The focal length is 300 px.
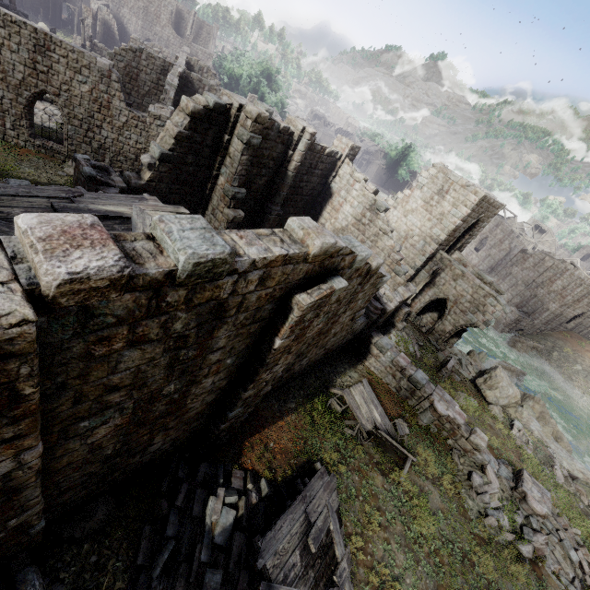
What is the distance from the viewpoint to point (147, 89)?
25.1 meters

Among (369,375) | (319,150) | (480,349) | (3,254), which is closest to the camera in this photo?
(3,254)

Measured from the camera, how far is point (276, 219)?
18.5 metres

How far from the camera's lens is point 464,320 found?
70.0ft

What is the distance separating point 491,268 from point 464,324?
3150 cm

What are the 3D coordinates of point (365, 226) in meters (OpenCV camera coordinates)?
(4.67, -4.55, 19.55)

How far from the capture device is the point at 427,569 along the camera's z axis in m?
9.01

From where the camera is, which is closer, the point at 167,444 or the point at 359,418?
the point at 167,444

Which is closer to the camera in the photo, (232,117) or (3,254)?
(3,254)

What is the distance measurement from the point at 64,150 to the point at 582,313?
5785cm

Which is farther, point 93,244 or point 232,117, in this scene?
point 232,117

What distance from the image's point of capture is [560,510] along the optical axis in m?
12.8

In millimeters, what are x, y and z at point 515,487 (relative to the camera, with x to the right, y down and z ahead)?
(9209, 8017, 12305)

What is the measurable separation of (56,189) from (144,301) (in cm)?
500

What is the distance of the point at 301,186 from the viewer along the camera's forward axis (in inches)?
757

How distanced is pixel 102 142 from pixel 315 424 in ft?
68.9

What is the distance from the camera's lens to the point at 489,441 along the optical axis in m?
15.2

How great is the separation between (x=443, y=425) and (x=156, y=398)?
44.5 ft

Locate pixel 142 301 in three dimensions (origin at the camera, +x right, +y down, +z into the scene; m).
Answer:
(-1.59, 0.07, 3.07)

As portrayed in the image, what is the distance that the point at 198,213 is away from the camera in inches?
588

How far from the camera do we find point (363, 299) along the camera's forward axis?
10.4 m

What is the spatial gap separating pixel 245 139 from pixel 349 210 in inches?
377

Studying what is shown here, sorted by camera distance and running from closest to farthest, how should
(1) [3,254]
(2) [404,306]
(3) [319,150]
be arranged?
(1) [3,254]
(3) [319,150]
(2) [404,306]
